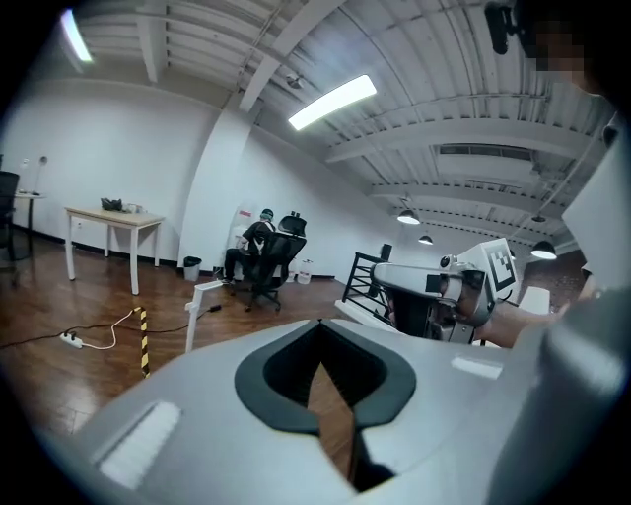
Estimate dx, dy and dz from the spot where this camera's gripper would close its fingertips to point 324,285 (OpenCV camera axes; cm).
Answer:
(18.2, 83.4, 334.3)

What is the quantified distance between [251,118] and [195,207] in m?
1.67

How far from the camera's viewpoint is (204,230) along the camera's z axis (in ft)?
6.33

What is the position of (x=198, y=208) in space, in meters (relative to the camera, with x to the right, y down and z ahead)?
(-1.709, -0.571, 1.797)

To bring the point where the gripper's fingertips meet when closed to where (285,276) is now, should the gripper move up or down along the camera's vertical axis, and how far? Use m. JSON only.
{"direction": "down", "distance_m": 0.297}

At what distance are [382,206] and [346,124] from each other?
331.6 centimetres

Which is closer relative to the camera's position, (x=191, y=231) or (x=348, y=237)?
(x=191, y=231)

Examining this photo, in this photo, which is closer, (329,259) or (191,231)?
(191,231)

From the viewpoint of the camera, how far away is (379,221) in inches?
194.88

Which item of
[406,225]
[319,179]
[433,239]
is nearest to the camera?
[319,179]

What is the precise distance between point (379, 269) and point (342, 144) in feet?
10.89

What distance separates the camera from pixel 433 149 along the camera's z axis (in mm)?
1901

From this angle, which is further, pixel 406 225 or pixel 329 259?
pixel 406 225

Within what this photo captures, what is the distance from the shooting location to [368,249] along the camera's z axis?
4.87 meters

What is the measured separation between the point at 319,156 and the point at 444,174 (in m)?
2.70

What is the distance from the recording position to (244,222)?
2249 millimetres

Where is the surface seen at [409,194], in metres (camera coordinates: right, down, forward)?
(2.356, -1.352, 3.323)

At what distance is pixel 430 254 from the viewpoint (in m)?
4.25

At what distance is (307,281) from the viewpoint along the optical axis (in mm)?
3202

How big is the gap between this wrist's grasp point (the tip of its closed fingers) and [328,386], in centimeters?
132.1

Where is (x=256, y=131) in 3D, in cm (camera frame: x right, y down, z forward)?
(-104.3, -202.8, 211.0)

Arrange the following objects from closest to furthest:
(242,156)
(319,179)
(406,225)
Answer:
(242,156) → (319,179) → (406,225)

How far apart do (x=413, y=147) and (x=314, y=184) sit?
210.4cm

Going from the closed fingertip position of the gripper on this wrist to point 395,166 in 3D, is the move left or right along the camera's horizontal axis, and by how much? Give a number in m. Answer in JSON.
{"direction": "right", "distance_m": 1.764}

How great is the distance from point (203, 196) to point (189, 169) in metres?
0.53

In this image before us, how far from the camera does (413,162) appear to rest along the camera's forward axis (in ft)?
8.15

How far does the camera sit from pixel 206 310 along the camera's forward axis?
1319 mm
